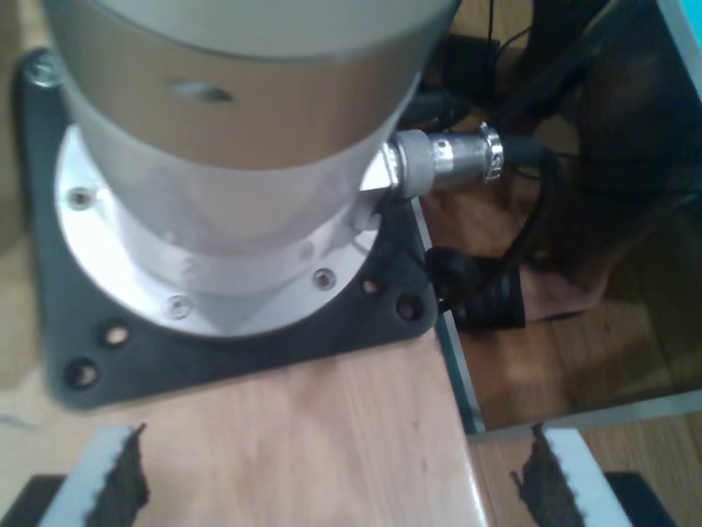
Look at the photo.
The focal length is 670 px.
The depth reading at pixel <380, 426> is twenty-six centimetres.
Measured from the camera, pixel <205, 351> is twenty-five centimetres away.
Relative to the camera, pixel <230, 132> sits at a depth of thirteen centimetres.
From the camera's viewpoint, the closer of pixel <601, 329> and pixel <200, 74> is pixel <200, 74>.
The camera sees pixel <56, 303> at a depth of twenty-four centimetres.
